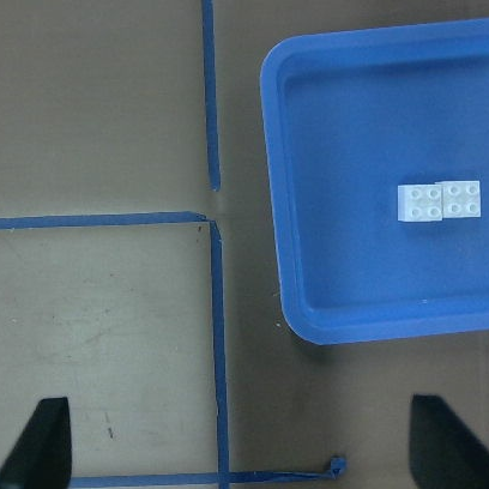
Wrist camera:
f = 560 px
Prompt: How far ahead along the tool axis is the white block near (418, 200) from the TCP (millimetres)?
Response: 332 millimetres

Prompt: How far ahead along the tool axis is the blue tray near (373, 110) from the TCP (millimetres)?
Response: 361 millimetres

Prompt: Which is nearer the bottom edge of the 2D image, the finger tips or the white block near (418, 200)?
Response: the finger tips

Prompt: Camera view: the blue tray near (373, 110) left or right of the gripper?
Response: right

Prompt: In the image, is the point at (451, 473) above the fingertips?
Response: no

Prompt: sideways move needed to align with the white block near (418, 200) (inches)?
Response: 7.0 inches to the right

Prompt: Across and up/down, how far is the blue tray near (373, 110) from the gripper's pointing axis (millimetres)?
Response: 143 millimetres to the right; 102 millimetres up

